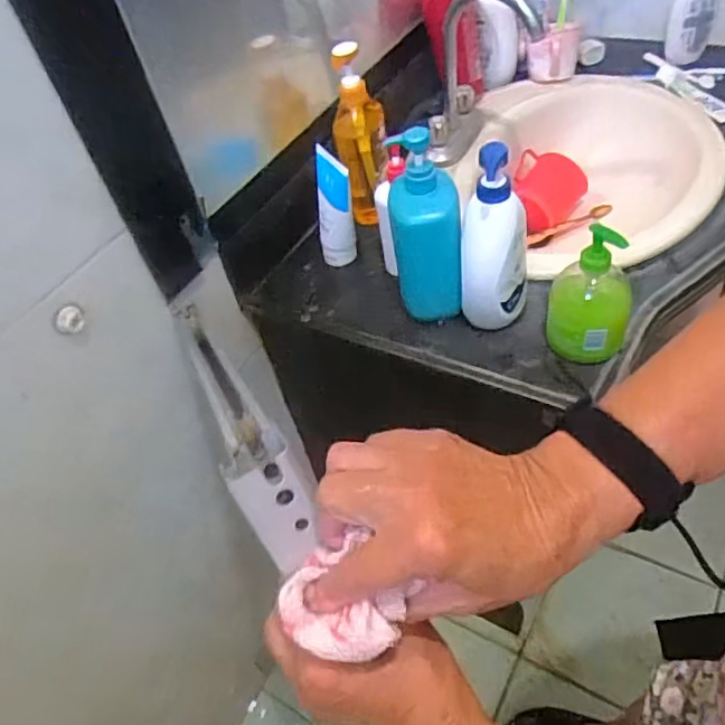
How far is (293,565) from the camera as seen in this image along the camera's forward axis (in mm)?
348

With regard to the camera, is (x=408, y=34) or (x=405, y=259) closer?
(x=405, y=259)

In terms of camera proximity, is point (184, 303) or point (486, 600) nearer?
point (486, 600)

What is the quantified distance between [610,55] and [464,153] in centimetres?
39.7

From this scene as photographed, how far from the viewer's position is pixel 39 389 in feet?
2.17

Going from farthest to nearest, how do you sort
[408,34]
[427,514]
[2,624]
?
1. [408,34]
2. [2,624]
3. [427,514]

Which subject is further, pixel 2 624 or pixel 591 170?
pixel 591 170

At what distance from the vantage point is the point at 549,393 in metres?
0.71

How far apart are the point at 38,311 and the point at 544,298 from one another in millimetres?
574

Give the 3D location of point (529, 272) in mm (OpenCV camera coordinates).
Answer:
(217, -117, 830)

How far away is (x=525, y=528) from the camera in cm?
31.0

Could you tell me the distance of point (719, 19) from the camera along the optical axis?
3.578 feet

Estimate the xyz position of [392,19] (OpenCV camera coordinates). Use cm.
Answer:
(5.1, -59.4, 110.9)

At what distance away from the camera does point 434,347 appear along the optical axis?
0.77 metres

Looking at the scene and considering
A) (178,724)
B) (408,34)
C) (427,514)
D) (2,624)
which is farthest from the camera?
(178,724)

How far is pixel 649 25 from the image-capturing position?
1186mm

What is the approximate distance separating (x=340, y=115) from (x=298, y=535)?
665 mm

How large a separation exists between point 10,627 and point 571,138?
108.2cm

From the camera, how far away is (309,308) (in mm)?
846

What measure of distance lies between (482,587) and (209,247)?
23.37 inches

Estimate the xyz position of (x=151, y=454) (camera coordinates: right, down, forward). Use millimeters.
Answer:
(-275, 120, 836)

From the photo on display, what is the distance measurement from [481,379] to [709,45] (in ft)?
2.75

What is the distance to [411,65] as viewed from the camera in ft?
3.59
